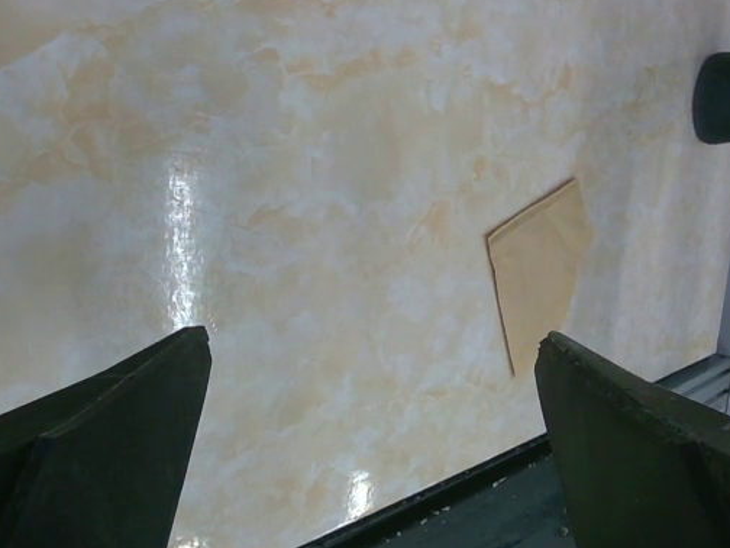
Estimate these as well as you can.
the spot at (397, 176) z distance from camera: 309 mm.
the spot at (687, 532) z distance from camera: 77 mm.
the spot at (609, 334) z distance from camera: 511 mm.
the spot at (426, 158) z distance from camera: 321 mm.
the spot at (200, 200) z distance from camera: 237 mm.
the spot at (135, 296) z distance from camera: 225 mm.
